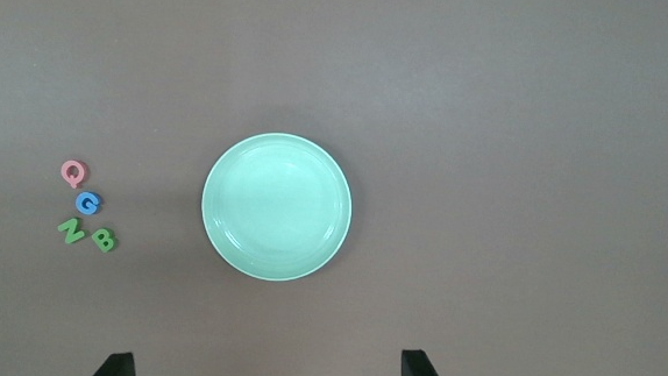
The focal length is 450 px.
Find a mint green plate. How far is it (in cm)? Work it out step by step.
Pixel: (275, 206)
Opposite edges: (224, 154), (330, 260)
Size in pixels = sqrt((330 - 224)^2 + (260 - 154)^2) = 150 px
Actual size ≈ 19.9 cm
Depth = focal length * actual size / size in pixels = 450 * 19.9 / 150 = 59.7 cm
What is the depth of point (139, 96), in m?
0.609
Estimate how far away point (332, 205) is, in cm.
60.9
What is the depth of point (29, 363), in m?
0.671
